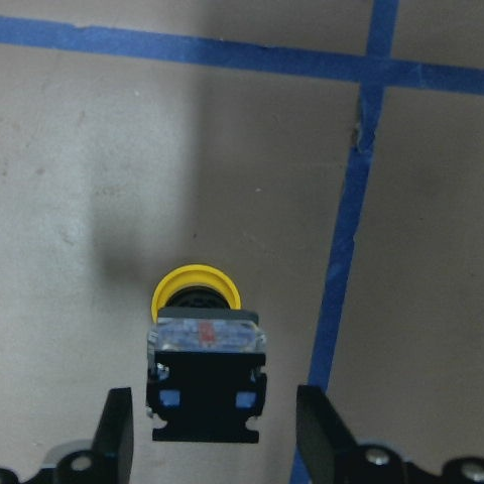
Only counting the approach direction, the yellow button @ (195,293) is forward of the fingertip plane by 3 cm.
